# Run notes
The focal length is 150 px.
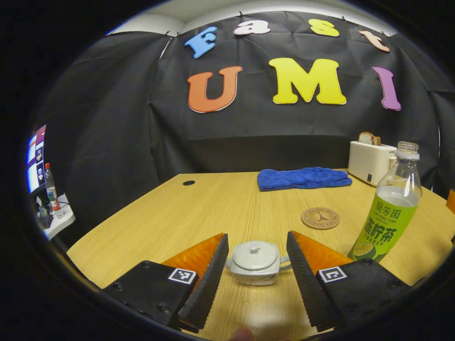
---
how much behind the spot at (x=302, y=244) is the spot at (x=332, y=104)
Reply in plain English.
Around 0.388 m, I think.

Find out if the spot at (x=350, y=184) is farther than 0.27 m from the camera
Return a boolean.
true

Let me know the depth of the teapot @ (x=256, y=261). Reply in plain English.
Approximately 0.131 m.

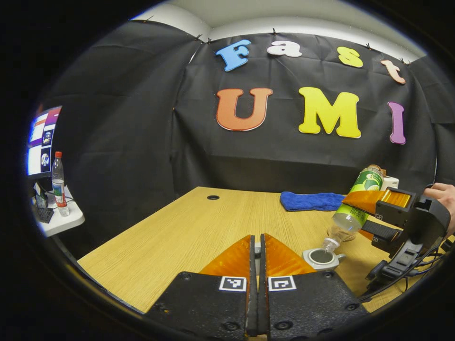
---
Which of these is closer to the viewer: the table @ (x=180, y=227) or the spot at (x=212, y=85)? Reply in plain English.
The closer one is the table @ (x=180, y=227).

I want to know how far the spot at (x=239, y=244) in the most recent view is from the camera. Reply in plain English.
Maybe 0.122 m.

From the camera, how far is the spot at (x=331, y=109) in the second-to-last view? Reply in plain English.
The depth is 0.500 m.

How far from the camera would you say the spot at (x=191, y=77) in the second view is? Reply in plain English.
The camera is 0.835 m from the spot at (x=191, y=77) in the second view.

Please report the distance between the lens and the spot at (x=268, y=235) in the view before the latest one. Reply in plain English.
Its depth is about 0.257 m.

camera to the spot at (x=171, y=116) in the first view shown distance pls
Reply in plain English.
0.784 m or so.

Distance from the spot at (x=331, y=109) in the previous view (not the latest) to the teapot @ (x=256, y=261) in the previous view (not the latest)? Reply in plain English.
Roughly 0.707 m in a straight line.

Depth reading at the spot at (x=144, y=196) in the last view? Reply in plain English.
It's roughly 0.736 m from the lens.

